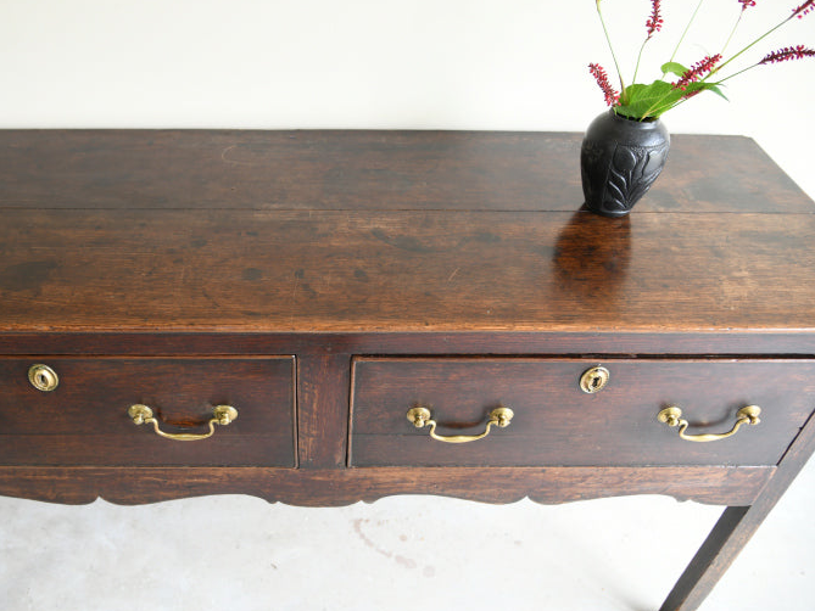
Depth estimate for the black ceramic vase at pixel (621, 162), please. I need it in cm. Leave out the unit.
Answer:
114.6
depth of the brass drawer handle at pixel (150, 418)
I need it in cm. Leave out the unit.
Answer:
110.4
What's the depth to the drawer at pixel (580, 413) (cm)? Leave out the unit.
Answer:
112.0
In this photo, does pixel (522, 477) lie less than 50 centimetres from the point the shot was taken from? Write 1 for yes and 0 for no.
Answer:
0
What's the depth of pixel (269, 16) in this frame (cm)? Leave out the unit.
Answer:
133.4
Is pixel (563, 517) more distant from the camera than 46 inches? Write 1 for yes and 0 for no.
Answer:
1
